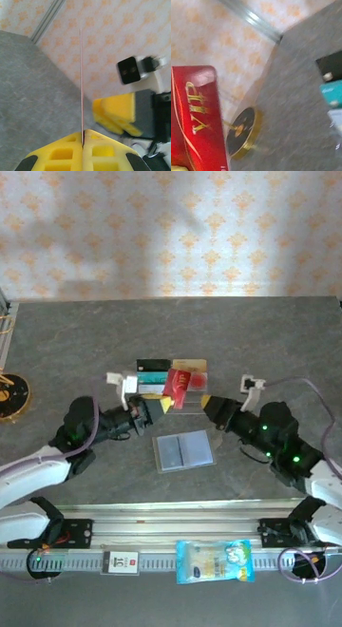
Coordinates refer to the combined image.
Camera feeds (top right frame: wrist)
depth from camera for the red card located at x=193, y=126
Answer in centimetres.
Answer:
Close to 13.8 cm.
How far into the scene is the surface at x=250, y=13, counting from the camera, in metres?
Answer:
Depth: 0.882 m.
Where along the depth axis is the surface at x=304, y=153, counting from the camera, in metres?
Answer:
0.436 m or so.
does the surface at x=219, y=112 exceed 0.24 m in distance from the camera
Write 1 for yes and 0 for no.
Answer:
0
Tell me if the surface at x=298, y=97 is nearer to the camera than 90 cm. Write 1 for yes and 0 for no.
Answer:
1
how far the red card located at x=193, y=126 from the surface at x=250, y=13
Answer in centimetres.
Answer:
That's roughly 79.2 cm.
